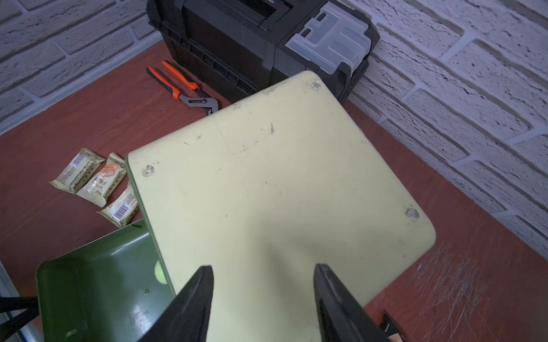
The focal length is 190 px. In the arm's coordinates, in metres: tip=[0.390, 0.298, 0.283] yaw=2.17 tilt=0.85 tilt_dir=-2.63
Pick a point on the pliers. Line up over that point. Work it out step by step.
Pliers: at (204, 101)
Going straight down, the gripper lands at: (260, 269)
Error right in the picture ≈ -0.118 m
Error up in the picture ≈ 0.304 m
Picture right, in the arm's axes = (cos(yaw), sin(yaw)) = (cos(2.17), sin(2.17)) = (-0.564, 0.826)
Picture up, in the arm's axes = (-sin(yaw), cos(yaw)) = (-0.826, -0.564)
Move = error right × picture right + error up × picture up = -0.118 × (-0.564, 0.826) + 0.304 × (-0.826, -0.564) = (-0.185, -0.269) m
Target = tip + move = (0.390, 0.298) + (-0.185, -0.269) = (0.205, 0.029) m
Length of the move = √((-0.185)² + (-0.269)²) = 0.326 m
Lined up before moving (within 0.02 m)? 0.326 ≥ 0.02, so no
